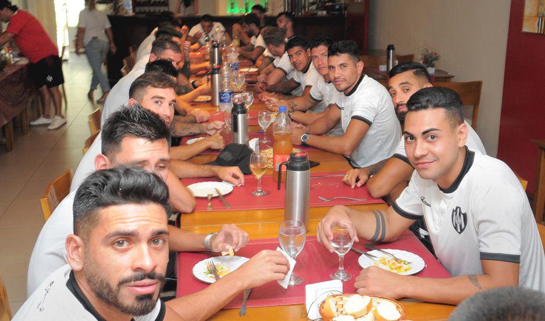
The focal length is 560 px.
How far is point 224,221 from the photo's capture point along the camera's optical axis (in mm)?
2357

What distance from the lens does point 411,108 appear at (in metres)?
1.99

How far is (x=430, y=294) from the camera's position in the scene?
5.49 ft

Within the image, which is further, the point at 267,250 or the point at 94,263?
the point at 267,250

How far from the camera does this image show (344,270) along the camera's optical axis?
73.9 inches

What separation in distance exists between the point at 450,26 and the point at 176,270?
5.48m

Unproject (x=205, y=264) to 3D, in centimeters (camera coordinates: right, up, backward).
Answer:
(-23, -36, -195)

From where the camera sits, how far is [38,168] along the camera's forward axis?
573 cm

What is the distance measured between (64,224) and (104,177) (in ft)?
2.34

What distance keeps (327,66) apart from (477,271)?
262 centimetres

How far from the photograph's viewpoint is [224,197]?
8.66 ft

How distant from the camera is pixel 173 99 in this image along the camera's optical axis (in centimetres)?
313

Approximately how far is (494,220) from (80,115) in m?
7.18

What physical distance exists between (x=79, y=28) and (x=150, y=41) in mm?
2628

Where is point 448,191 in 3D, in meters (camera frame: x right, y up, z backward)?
(0.62, -0.11, -1.97)

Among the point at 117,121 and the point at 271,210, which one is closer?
the point at 117,121

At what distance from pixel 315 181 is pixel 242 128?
0.77 m

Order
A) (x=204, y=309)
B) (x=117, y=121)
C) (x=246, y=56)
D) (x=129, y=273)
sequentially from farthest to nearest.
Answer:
(x=246, y=56), (x=117, y=121), (x=204, y=309), (x=129, y=273)

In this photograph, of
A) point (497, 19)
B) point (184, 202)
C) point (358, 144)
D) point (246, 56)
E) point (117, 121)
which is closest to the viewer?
point (117, 121)

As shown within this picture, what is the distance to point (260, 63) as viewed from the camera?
7082 mm

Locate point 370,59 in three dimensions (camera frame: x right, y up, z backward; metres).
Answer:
(1.32, 1.36, -7.58)

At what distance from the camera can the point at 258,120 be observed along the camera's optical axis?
12.1 feet

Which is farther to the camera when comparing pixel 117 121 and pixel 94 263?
pixel 117 121
